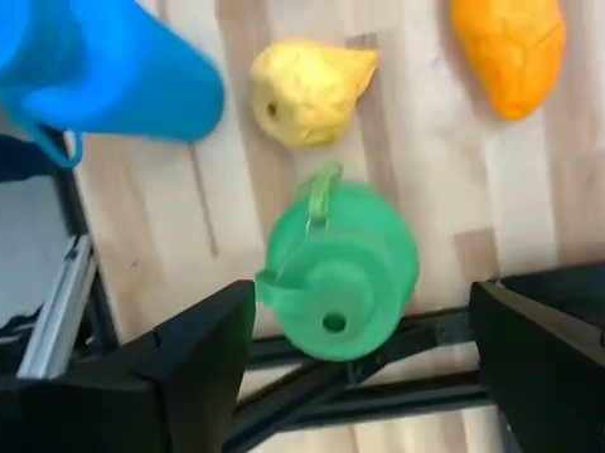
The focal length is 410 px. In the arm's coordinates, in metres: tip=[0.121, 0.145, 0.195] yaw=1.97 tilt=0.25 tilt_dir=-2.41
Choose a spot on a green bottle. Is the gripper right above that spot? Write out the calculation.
Green bottle: pixel (340, 272)
Where the gripper would land: (363, 273)
Error right in the image ≈ -0.008 m
Error up in the image ≈ 0.000 m
Image right, in the arm's axes = (cos(yaw), sin(yaw)) = (cos(1.97), sin(1.97)) = (-0.389, 0.921)
Image up, in the arm's axes = (-sin(yaw), cos(yaw)) = (-0.921, -0.389)
Move = error right × image right + error up × image up = -0.008 × (-0.389, 0.921) + 0.000 × (-0.921, -0.389) = (0.003, -0.007) m
Target = tip + move = (0.121, 0.145) + (0.003, -0.007) = (0.124, 0.138) m
Length of the move = √(0.003² + (-0.007)²) = 0.008 m
Lined up (within 0.02 m)? 0.008 < 0.02, so yes
